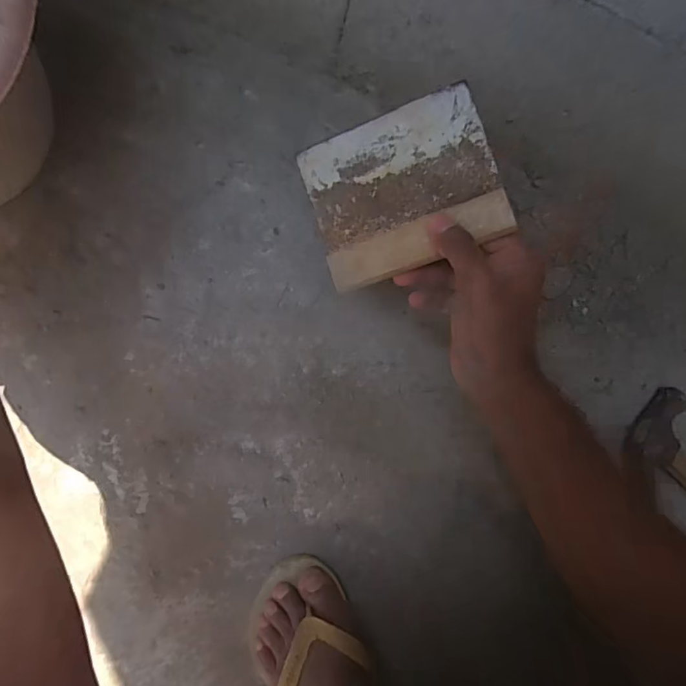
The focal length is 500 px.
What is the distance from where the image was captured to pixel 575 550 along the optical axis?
0.33 metres

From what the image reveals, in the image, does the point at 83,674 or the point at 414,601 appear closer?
the point at 83,674

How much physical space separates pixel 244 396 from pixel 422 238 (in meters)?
0.25

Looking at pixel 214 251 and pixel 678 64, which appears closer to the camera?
pixel 678 64

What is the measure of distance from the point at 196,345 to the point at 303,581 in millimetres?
245

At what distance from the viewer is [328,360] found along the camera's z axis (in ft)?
1.64

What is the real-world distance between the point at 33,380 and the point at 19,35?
288mm

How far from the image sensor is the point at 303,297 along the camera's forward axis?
0.50 meters

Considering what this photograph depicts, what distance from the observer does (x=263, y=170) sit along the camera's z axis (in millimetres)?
495

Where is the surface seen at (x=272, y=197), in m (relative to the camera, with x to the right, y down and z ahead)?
(-0.070, -0.145, 0.496)

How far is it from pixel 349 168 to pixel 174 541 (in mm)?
376

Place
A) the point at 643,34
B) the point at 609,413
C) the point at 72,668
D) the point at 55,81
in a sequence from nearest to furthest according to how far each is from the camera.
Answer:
the point at 72,668 → the point at 643,34 → the point at 55,81 → the point at 609,413

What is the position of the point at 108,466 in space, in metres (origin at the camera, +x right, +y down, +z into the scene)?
(-0.219, 0.116, 0.466)

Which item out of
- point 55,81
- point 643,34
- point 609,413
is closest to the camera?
point 643,34

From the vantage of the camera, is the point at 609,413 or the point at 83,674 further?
the point at 609,413

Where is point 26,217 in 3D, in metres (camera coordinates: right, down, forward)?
(-0.290, -0.115, 0.455)

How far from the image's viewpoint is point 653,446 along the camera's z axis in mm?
518

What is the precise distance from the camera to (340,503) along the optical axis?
1.638ft

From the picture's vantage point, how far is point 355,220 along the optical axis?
1.173 ft

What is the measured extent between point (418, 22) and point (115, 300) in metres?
0.35

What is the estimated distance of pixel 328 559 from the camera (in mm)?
495

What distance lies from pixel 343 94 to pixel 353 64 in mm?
41

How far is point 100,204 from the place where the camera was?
1.516 feet
